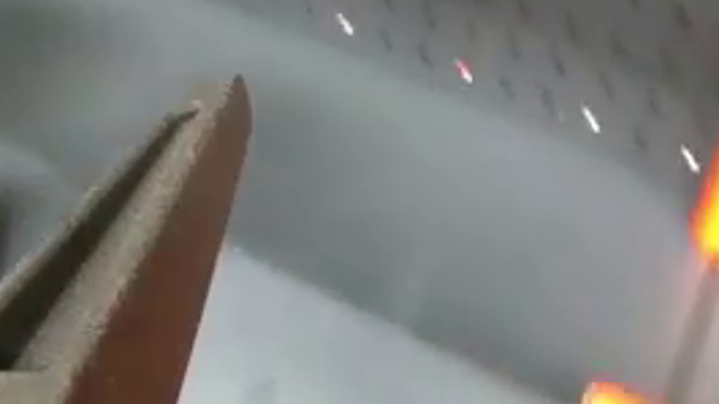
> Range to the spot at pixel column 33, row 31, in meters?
Somewhere near 0.517 meters.
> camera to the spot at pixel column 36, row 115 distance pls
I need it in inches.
Roughly 18.5 inches from the viewpoint.
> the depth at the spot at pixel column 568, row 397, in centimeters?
About 35.8 centimeters from the camera.
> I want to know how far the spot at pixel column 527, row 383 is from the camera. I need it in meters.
The spot at pixel column 527, row 383 sits about 0.362 meters away.
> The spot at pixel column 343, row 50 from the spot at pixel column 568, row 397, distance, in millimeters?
I'd say 251 millimeters.
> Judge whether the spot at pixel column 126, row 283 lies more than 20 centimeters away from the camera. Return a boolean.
False
